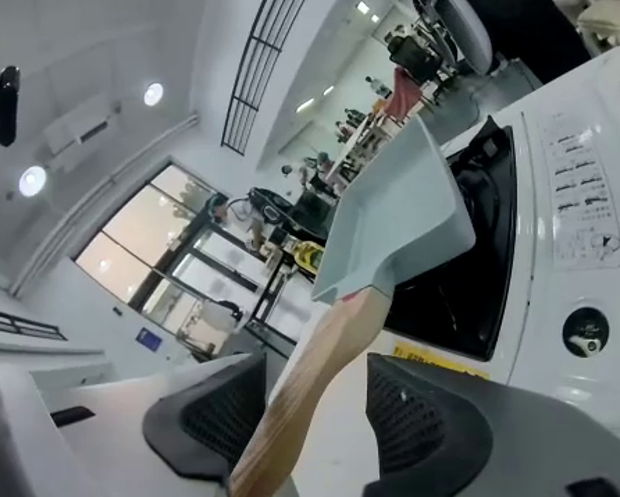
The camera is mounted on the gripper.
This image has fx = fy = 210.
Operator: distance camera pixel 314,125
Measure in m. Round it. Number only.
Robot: 5.0
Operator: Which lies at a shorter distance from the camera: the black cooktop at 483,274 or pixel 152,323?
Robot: black cooktop at 483,274
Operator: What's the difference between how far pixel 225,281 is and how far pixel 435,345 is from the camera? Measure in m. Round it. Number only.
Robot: 4.0
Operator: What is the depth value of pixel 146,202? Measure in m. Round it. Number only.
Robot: 3.9
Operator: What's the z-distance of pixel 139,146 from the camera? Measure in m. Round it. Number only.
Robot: 3.7
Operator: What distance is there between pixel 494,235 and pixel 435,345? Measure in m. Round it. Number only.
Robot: 0.1
